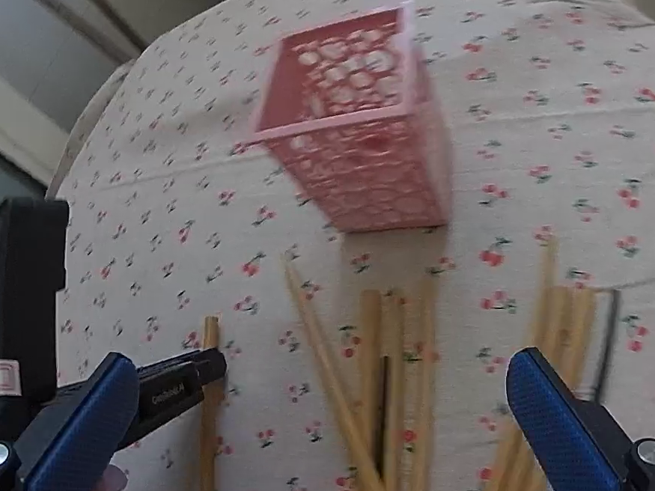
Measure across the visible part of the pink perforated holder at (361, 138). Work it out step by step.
Real size ~ 11.9 cm
Opposite edges: (318, 26), (374, 230)
Size in pixels = sqrt((374 - 318)**2 + (230 - 26)**2) = 212 px
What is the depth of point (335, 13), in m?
0.388
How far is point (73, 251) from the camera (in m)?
0.406
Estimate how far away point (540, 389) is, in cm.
9.3
